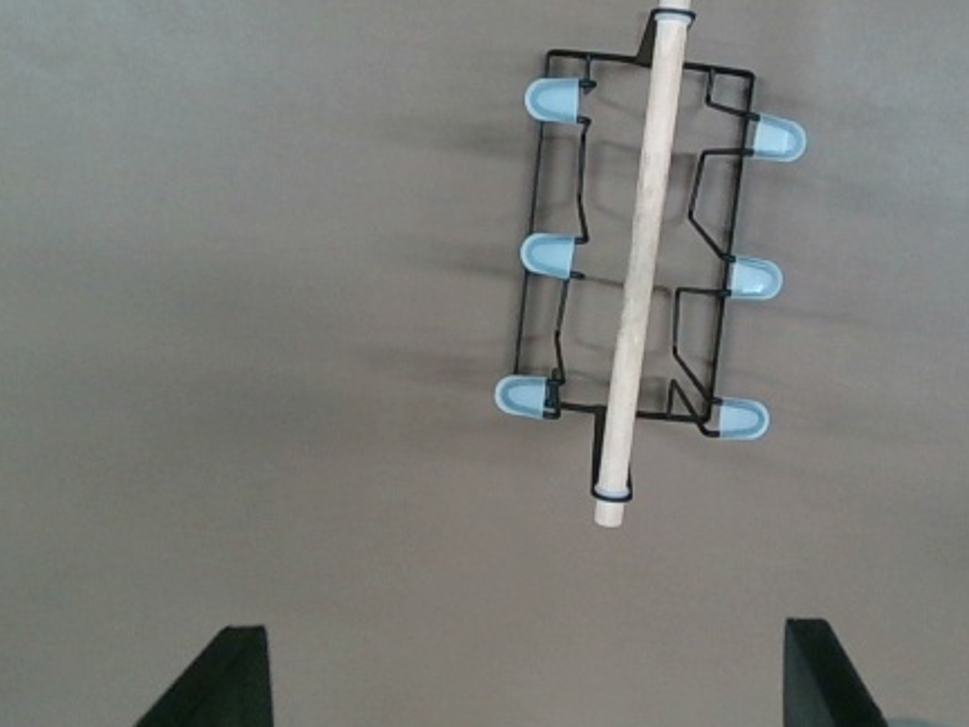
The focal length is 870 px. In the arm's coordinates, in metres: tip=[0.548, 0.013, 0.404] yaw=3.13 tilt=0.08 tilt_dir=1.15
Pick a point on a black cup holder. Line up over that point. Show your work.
Black cup holder: pixel (723, 241)
Going straight down, the gripper lands at: (589, 302)
Offset right in the picture ≈ 0.087 m
Offset up in the picture ≈ 0.038 m
Picture right, in the arm's axes = (cos(yaw), sin(yaw)) = (cos(3.13), sin(3.13)) = (-1.000, 0.012)
Picture up, in the arm's axes = (-sin(yaw), cos(yaw)) = (-0.012, -1.000)
Move = offset right × picture right + offset up × picture up = 0.087 × (-1.000, 0.012) + 0.038 × (-0.012, -1.000) = (-0.087, -0.037) m
New position = tip + move = (0.548, 0.013) + (-0.087, -0.037) = (0.461, -0.024) m
Length of the move = √((-0.087)² + (-0.037)²) = 0.095 m
Lined up already (within 0.02 m)? 0.095 ≥ 0.02, so no
